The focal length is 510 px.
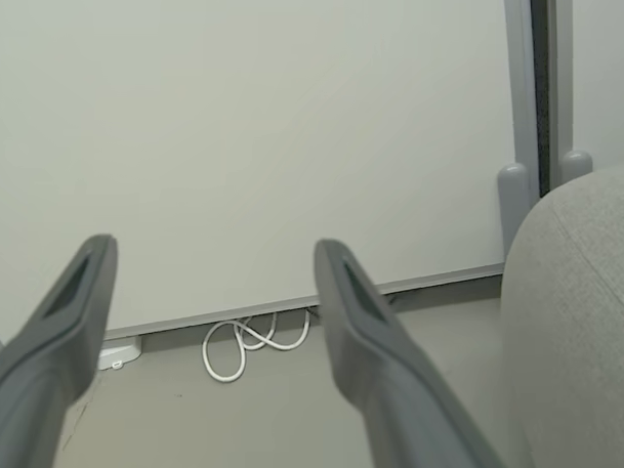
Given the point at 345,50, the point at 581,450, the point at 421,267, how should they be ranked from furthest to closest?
the point at 421,267
the point at 345,50
the point at 581,450

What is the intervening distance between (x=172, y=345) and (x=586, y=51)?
0.804 metres

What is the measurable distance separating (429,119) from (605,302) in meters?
0.410

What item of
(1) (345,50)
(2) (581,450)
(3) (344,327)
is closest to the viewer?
(3) (344,327)

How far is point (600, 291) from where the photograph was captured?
374 mm

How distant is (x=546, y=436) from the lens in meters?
0.433

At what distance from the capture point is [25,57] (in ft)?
2.122

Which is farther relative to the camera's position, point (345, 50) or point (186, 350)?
point (186, 350)

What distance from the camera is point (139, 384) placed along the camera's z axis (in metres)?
0.866

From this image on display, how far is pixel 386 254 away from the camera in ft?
2.715

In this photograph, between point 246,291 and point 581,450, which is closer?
point 581,450

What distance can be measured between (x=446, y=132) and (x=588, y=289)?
0.390m

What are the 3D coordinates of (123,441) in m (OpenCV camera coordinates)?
(-0.299, 0.333, 0.759)

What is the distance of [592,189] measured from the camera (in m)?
0.463

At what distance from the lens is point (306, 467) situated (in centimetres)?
67.4

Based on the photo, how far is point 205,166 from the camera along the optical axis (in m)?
0.740

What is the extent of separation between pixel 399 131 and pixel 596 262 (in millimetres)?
381

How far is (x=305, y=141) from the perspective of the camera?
2.391 ft

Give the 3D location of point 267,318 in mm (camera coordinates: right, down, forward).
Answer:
(-87, 163, 959)

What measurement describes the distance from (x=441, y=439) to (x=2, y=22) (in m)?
0.778

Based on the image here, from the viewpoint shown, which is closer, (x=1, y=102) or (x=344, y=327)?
(x=344, y=327)

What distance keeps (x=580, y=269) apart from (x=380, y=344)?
371 millimetres

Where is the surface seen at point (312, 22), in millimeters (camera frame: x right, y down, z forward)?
(-2, -272, 649)
